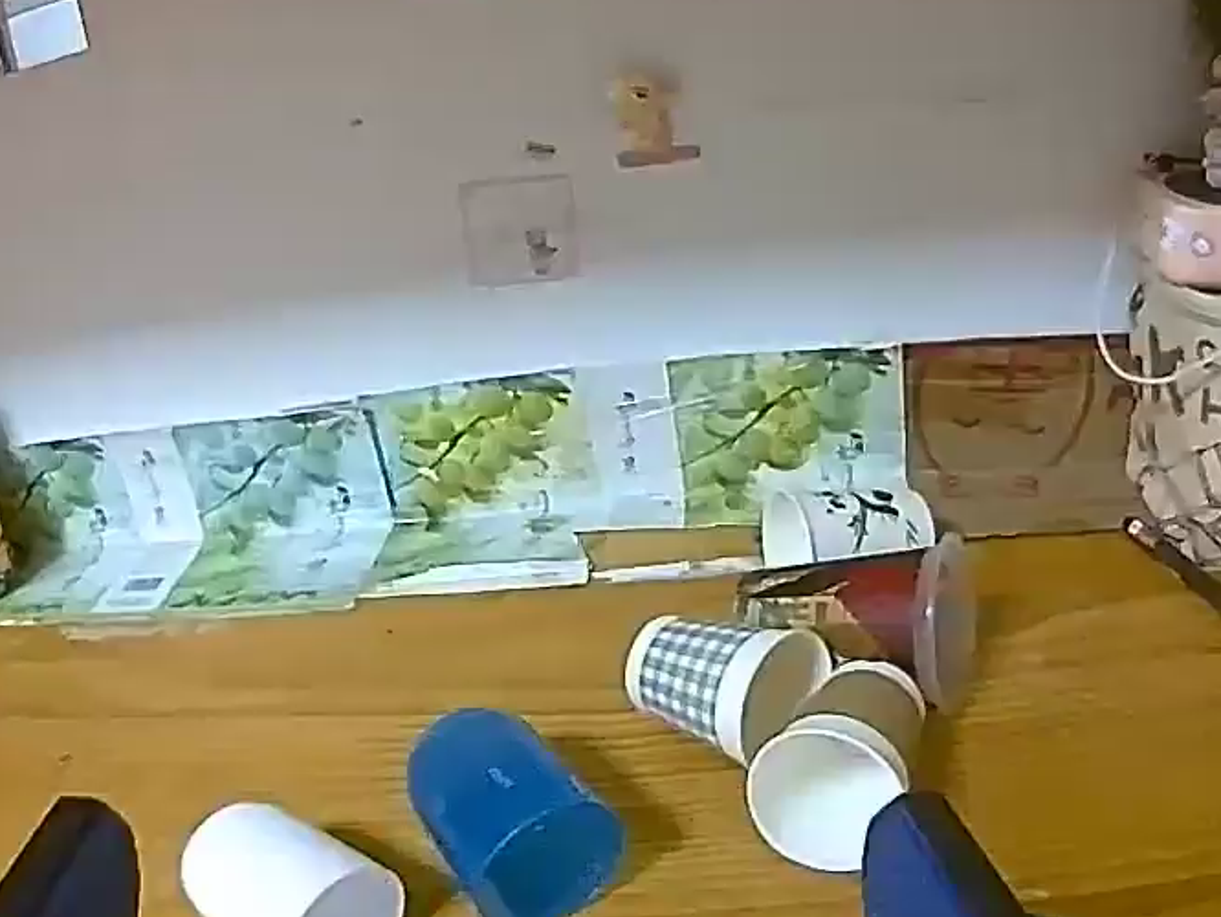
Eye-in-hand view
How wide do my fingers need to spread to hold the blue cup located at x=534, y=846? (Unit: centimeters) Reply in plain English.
A gripper closing on the blue cup located at x=534, y=846 needs an opening of about 6.5 cm.
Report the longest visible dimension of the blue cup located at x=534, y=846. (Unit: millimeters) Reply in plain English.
The overall length of the blue cup located at x=534, y=846 works out to 105 mm.
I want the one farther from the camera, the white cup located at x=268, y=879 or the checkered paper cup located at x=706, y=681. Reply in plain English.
From the camera's viewpoint, the farther of the white cup located at x=268, y=879 and the checkered paper cup located at x=706, y=681 is the checkered paper cup.
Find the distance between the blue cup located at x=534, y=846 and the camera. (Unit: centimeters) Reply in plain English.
Relative to the camera, the blue cup located at x=534, y=846 sits at a depth of 45.2 cm.
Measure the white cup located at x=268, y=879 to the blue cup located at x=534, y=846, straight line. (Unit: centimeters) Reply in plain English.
As the crow flies, the white cup located at x=268, y=879 to the blue cup located at x=534, y=846 is 11.1 cm.
